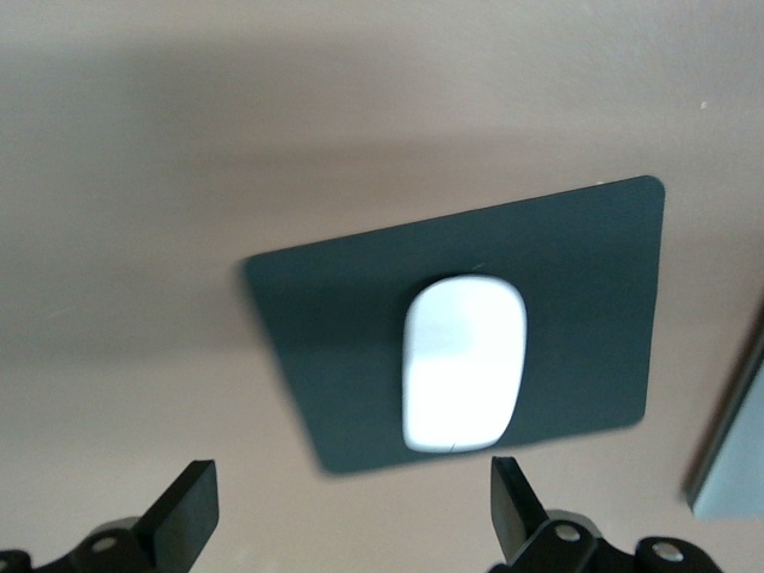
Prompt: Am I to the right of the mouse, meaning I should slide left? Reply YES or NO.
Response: NO.

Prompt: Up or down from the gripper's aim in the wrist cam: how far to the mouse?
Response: 0.038 meters up.

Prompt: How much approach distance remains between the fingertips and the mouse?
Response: 0.068 meters.

